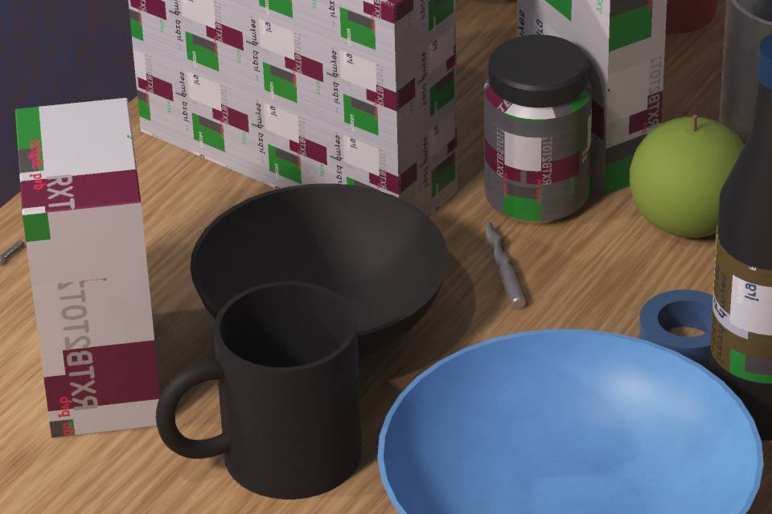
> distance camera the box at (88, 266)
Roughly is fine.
1.4 meters
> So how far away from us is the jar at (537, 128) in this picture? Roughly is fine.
1.6 meters
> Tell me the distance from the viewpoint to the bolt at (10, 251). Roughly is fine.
1.6 meters
